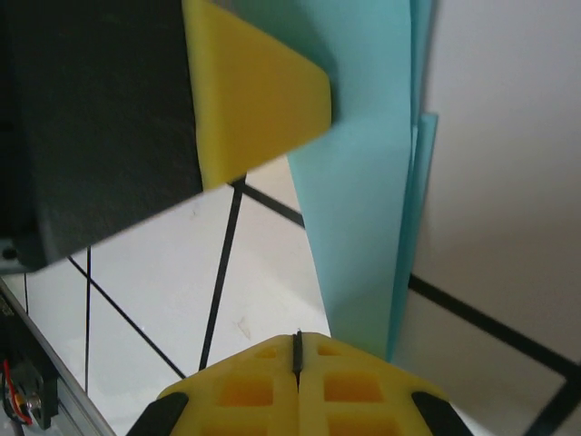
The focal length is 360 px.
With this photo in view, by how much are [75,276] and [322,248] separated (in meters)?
0.19

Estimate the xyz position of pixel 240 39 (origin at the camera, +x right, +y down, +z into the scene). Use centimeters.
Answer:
(-0.9, -3.4, 6.7)

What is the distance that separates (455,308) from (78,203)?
3.31 inches

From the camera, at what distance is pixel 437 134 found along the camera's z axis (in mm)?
80

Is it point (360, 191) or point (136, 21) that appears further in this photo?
point (360, 191)

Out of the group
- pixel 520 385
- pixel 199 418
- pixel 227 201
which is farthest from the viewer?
pixel 227 201

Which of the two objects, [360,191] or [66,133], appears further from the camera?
[360,191]

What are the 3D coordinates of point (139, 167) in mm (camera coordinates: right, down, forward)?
(-28, -10, 66)

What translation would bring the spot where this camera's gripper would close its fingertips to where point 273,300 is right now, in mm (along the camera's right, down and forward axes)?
(-8, -8, 28)

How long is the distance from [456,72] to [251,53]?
4.3 cm

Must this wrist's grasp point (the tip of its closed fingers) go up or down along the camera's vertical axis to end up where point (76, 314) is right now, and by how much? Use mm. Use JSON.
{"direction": "down", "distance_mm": 26}

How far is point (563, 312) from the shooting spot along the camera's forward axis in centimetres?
7.2

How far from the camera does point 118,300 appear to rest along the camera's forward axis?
19.1cm

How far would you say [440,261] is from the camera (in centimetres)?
8.5

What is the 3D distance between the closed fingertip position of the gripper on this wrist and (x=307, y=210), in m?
0.04

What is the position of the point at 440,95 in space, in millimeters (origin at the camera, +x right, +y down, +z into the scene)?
(33, -28, 78)

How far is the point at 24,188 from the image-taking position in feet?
0.22

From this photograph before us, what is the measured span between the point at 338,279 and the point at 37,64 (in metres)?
0.08

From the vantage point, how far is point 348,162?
94mm

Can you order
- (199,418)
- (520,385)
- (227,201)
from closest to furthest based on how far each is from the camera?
(199,418)
(520,385)
(227,201)

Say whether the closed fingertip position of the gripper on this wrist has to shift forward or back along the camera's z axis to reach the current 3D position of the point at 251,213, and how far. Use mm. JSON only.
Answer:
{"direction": "forward", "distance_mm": 26}

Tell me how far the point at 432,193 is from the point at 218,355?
0.353ft

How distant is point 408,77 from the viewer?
0.08m

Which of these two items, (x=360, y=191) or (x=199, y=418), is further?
(x=360, y=191)

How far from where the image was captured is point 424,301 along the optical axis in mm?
89

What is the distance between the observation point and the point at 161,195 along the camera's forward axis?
0.07 meters

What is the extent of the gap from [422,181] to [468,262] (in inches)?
0.84
